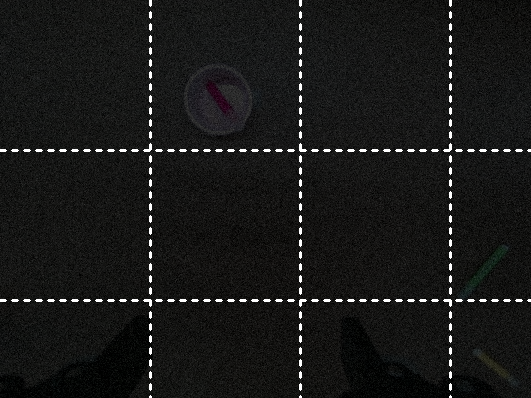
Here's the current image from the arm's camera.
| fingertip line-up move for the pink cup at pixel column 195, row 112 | left 9.8 cm; up 16.8 cm |
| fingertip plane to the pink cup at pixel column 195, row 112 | 32.7 cm |
